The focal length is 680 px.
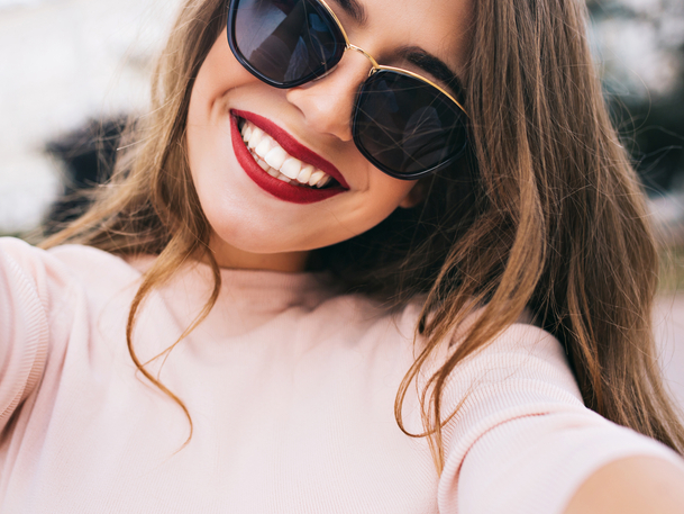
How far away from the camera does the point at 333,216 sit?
1277 mm

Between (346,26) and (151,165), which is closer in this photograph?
(346,26)

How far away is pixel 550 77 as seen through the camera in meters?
1.31

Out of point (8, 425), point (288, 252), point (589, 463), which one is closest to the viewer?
point (589, 463)

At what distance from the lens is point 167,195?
1433mm

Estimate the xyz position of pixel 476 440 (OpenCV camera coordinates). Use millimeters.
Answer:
(183, 250, 952)

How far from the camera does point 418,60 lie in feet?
3.99

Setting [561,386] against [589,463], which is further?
[561,386]

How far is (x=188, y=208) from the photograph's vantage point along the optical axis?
139 cm

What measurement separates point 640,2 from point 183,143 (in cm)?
1594

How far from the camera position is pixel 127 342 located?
3.71 feet

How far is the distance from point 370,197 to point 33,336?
0.65 meters

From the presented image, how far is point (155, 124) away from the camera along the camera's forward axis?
1513 mm

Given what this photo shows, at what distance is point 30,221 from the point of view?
12.9 ft

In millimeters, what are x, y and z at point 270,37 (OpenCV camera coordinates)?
(-126, -381, 1173)

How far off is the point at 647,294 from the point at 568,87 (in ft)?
1.49

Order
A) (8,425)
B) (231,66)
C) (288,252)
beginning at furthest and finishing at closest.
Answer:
(288,252)
(231,66)
(8,425)

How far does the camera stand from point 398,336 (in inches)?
49.8

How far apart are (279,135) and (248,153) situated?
0.07 m

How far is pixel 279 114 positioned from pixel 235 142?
0.10 m

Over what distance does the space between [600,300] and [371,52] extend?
655mm

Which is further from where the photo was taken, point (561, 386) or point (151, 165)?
point (151, 165)

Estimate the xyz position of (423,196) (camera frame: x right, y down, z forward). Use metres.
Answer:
(0.18, -0.13, 1.52)
